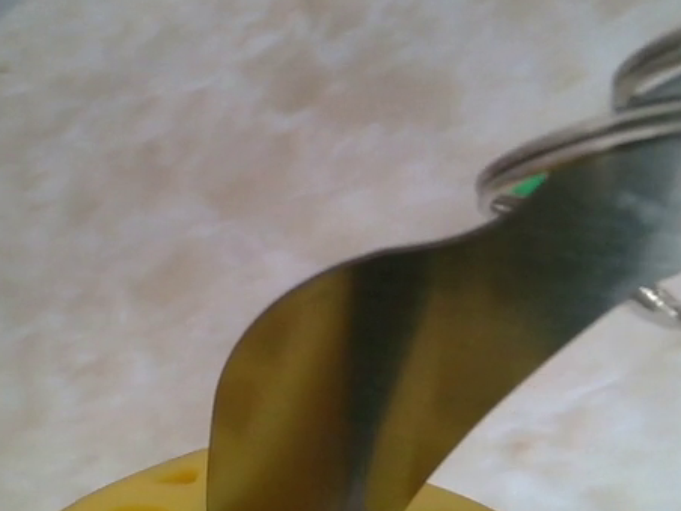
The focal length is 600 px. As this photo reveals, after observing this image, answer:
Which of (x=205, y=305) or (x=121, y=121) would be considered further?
(x=121, y=121)

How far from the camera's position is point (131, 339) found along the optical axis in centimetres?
37.3

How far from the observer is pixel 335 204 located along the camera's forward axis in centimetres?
35.0

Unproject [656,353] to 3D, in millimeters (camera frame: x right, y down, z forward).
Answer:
(149, 47, 294)

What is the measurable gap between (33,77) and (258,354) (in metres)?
0.450

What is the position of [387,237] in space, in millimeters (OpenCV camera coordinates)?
(26, -10, 338)

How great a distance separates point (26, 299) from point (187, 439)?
0.162 metres

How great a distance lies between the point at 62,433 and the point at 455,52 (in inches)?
13.55

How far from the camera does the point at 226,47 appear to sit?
1.273ft

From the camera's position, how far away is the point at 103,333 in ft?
1.246

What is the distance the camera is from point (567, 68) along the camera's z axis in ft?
1.073

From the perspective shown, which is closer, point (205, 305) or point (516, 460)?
point (516, 460)

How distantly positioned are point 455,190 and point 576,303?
275 millimetres

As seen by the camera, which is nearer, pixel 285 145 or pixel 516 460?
pixel 516 460

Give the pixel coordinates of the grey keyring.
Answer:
(488, 281)

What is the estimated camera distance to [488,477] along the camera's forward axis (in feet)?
0.998

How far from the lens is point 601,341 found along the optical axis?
0.301m

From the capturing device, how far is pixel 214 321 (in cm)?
35.9
